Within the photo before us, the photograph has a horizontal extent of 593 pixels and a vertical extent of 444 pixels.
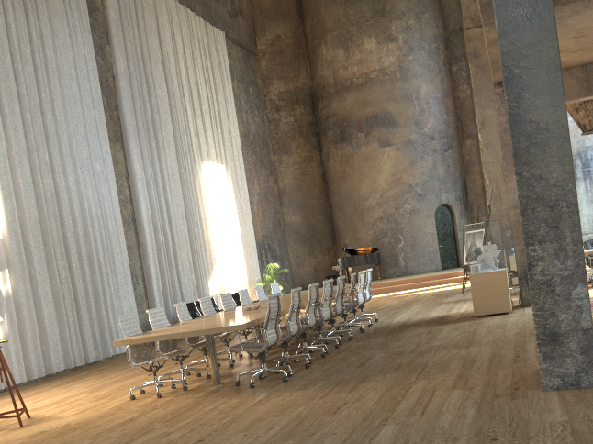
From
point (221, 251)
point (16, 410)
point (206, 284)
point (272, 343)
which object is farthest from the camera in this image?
point (221, 251)

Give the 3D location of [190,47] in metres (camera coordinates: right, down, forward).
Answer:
(-2.89, -4.70, 22.73)

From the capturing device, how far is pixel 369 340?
12.2 meters

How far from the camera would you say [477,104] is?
21008 mm

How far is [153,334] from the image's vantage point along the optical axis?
9332 mm

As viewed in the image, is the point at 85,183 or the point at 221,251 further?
the point at 221,251

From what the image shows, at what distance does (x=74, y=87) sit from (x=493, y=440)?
42.9ft

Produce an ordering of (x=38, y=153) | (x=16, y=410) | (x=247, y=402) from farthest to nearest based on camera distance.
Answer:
(x=38, y=153)
(x=16, y=410)
(x=247, y=402)

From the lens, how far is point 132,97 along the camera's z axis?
18.7 meters

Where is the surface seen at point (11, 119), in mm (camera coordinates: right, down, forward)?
(-4823, -1708, 13950)

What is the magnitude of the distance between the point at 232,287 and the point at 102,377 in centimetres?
1000

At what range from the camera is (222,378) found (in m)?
10.3

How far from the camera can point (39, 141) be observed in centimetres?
1464

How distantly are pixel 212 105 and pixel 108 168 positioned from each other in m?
7.15

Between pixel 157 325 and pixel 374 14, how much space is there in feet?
66.0

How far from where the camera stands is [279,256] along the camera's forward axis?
92.4 ft

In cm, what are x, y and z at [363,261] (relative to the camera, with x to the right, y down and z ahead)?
(224, 134, 2683)

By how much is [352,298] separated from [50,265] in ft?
17.6

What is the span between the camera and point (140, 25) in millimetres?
19753

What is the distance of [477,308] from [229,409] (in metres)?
6.54

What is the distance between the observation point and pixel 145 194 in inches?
722

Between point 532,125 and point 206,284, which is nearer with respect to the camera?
point 532,125

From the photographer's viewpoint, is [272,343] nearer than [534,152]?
No
